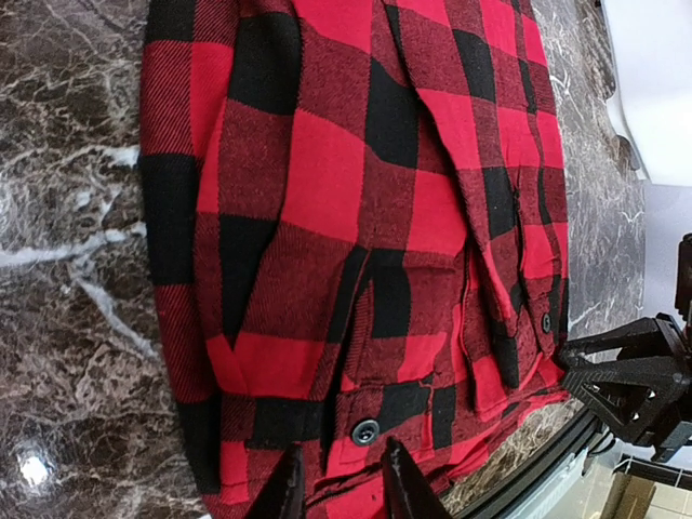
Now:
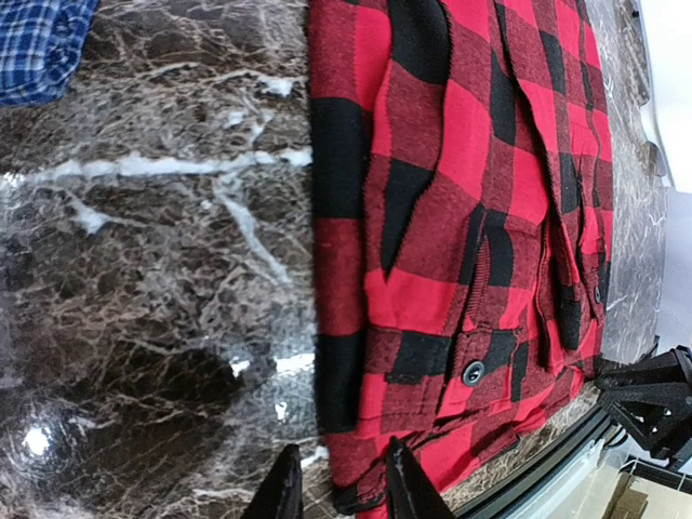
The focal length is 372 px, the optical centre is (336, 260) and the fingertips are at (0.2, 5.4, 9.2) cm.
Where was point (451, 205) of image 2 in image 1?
[312, 255]
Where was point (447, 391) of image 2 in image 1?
[332, 453]
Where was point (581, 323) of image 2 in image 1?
[520, 360]
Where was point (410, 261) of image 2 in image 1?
[262, 322]
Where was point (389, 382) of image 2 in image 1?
[252, 448]
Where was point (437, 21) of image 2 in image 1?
[290, 40]
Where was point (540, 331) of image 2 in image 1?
[468, 373]
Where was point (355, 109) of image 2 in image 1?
[185, 162]
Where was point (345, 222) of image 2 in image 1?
[177, 288]
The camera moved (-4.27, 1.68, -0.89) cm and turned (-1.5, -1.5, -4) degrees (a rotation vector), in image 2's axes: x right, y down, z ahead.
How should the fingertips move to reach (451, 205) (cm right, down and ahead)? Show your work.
In image 1: (312, 255)
Lens distortion: small
Without the rotation = (312, 255) rotated by (1.5, 1.5, 4) degrees = (322, 244)
Disparity in x = 322 − 451 = -129 px
Pixels from centre = 322 − 336 = -14 px
Depth = (focal length × move right − pixels from centre × move ahead) / disparity = (372 × (-4.27) − (-14) × (-0.89)) / (-129) = (-1588.44 − 12.46) / (-129) = -1600.9 / (-129) = 12.4 cm
Right of the camera ≈ 4.0 cm
Down from the camera ≈ -1.9 cm
Offset = (right, down, depth) − fingertips = (4.0, -1.9, 12.4) − (0.2, 5.4, 9.2) = (3.8, -7.3, 3.2) cm
Between the fingers? no
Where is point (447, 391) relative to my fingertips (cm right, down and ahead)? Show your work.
In image 1: (332, 453)
Lens distortion: too large to triangulate
Depth by eye ≈ 14.3 cm
Right of the camera ≈ 4.6 cm
Down from the camera ≈ 5.4 cm
Offset = (right, down, depth) − fingertips = (4.6, 5.4, 14.3) − (0.2, 5.4, 9.2) = (4.4, 0.0, 5.1) cm
Between the fingers? no
